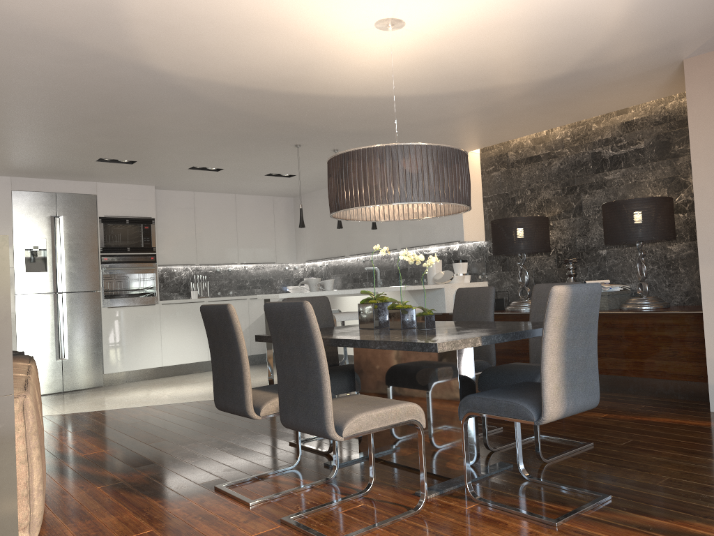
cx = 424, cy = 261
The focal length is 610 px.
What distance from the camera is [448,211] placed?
3.60m

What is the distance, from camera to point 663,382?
4.87 m

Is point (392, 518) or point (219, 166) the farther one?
point (219, 166)

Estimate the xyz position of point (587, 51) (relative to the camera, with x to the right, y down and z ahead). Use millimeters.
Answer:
(1100, -1413, 4133)

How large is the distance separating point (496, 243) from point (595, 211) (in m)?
1.03

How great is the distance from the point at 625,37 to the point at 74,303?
6685 mm

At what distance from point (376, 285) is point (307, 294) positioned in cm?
316

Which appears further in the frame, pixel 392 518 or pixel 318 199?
pixel 318 199

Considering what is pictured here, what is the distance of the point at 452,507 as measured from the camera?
2.74m

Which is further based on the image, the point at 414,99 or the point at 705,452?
the point at 414,99

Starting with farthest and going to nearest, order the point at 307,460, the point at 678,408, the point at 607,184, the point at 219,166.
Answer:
the point at 219,166
the point at 607,184
the point at 678,408
the point at 307,460

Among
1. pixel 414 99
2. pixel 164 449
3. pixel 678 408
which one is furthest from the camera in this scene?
pixel 414 99

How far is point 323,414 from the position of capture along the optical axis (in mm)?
2433

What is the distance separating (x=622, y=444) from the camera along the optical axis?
11.8 ft

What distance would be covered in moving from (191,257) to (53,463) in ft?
15.9

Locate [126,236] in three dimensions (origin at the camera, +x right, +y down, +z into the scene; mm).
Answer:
(-3758, -323, 7739)

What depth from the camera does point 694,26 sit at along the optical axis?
12.5 feet

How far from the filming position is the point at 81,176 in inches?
283

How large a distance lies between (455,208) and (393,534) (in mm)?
1738

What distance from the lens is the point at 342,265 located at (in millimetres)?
9268

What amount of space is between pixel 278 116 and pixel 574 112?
8.71 ft

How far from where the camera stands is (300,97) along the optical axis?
4.73 meters

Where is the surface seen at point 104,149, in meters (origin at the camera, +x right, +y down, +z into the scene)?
(-3.12, -1.09, 5.98)
